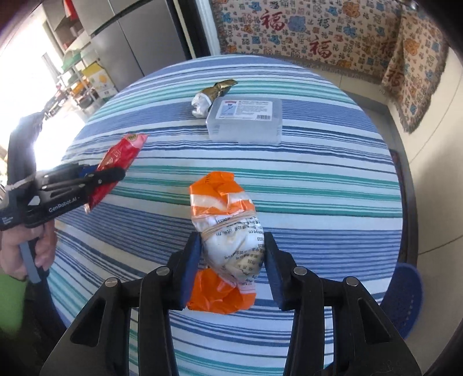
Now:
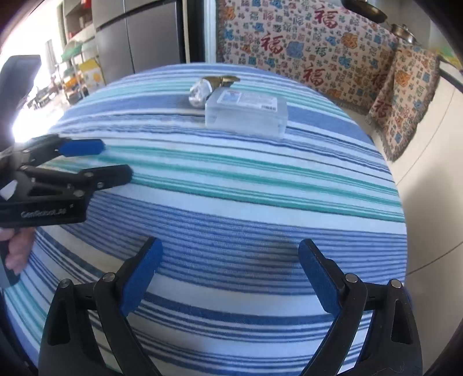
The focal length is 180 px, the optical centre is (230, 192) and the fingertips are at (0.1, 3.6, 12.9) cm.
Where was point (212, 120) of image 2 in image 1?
[216, 132]
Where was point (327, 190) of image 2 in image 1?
[320, 192]
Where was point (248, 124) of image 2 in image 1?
[248, 133]
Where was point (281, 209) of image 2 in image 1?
[275, 214]
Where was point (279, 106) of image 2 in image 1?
[274, 113]
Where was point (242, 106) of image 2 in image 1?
[239, 119]
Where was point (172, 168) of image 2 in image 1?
[185, 184]
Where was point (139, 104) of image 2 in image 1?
[149, 118]
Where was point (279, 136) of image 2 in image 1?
[277, 141]
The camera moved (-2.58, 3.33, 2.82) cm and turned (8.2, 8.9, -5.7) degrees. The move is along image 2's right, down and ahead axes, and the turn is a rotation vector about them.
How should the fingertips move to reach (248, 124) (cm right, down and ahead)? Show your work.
In image 1: (248, 133)
Lens distortion: small
Corrected for the turn = (248, 133) rotated by (-8.2, -8.9, 5.7) degrees = (224, 161)
Disparity in y = 161 - 124 = 37 px
Pixels from centre = 161 - 192 = -31 px
Depth = (focal length · move down - pixels from centre · move ahead) / disparity = (180 · 3.33 - (-31) · 2.82) / 37 = (599.4 - (-87.42)) / 37 = 686.82 / 37 = 18.6 cm
Right of the camera ≈ 2.0 cm
Down from the camera ≈ -7.4 cm
From the fingertips = (right, down, depth) - fingertips = (2.0, -7.4, 18.6) - (0.1, 3.6, 12.9) = (1.9, -11.0, 5.7) cm
Between the fingers? no
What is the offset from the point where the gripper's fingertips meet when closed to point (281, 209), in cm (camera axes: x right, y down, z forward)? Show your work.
In image 1: (275, 214)
Lens distortion: small
Corrected for the turn = (275, 214) rotated by (-8.2, -8.9, 5.7) degrees = (243, 243)
Disparity in x = 243 - 281 = -38 px
Pixels from centre = 243 - 230 = 13 px
Depth = (focal length · move right - pixels from centre · move ahead) / disparity = (180 · (-2.58) - 13 · 2.82) / (-38) = (-464.4 - 36.66) / (-38) = -501.06 / (-38) = 13.2 cm
Right of the camera ≈ 3.9 cm
Down from the camera ≈ 1.3 cm
From the fingertips = (right, down, depth) - fingertips = (3.9, 1.3, 13.2) - (0.1, 3.6, 12.9) = (3.8, -2.3, 0.3) cm
Between the fingers? no
